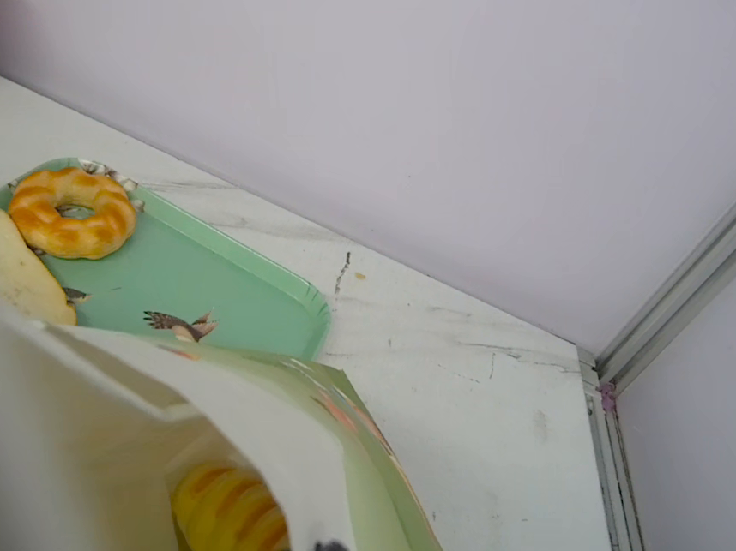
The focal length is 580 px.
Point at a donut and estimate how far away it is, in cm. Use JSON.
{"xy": [71, 237], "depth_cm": 47.9}
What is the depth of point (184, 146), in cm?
67.9
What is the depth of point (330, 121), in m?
0.62
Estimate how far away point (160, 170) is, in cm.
63.2
